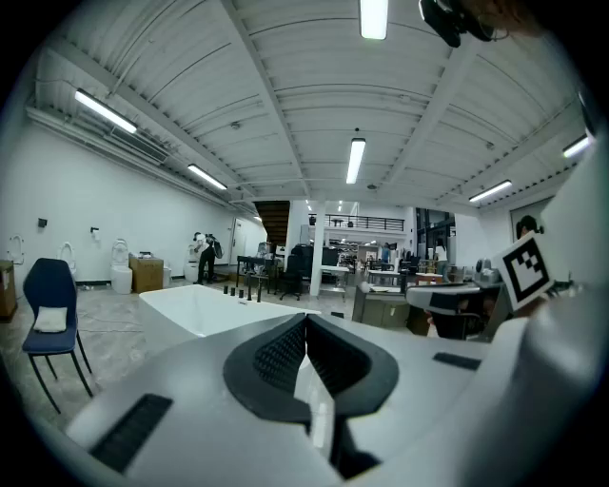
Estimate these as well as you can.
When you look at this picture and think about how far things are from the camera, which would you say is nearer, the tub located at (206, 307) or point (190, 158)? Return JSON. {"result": "tub located at (206, 307)"}
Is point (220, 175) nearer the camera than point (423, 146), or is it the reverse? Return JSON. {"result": "point (423, 146)"}
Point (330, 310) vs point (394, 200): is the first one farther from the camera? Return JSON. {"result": false}
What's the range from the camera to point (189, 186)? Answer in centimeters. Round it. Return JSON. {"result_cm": 315}
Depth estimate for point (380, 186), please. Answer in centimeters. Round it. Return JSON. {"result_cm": 343}
